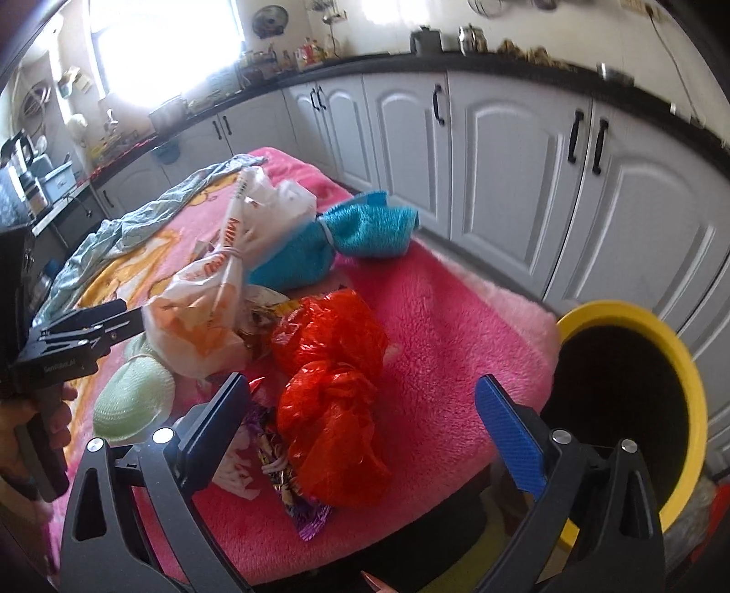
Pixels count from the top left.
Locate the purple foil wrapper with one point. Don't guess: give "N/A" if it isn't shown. (310, 516)
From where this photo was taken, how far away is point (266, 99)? About 50.5 inches.
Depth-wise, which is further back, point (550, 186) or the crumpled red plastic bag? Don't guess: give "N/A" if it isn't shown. Point (550, 186).
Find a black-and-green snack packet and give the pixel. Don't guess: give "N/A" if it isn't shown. N/A
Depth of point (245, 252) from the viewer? About 7.4 inches.
